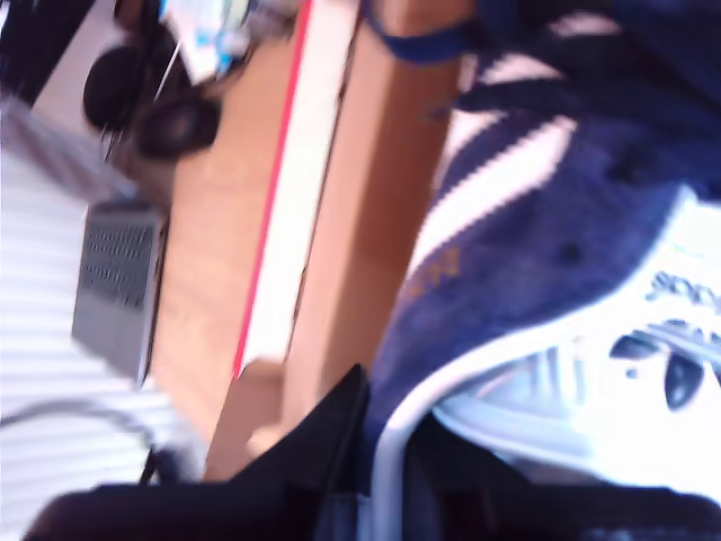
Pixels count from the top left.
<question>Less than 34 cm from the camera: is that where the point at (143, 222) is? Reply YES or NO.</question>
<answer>NO</answer>
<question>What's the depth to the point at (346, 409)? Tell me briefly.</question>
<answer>Maybe 10.4 cm.</answer>
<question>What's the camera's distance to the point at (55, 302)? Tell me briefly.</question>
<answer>The point at (55, 302) sits about 90.6 cm away.</answer>
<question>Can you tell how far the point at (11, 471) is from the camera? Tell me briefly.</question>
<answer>Close to 86.6 cm.</answer>
